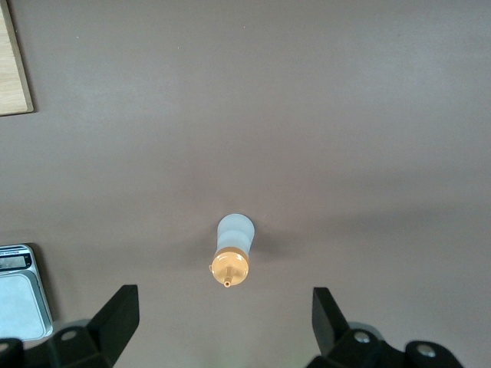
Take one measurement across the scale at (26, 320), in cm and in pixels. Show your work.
Actual size ~ 19.5 cm
Edge pixels: (26, 245), (26, 340)
Apparent size = 340 - 245 = 95 px
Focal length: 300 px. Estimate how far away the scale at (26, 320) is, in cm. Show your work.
Depth = focal length * actual size / apparent size = 300 * 19.5 / 95 = 61.6 cm
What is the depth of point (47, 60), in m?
0.517
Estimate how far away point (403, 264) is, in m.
0.585
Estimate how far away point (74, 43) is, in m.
0.510
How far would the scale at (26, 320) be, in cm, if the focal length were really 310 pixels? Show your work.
Depth = focal length * actual size / apparent size = 310 * 19.5 / 95 = 63.6 cm
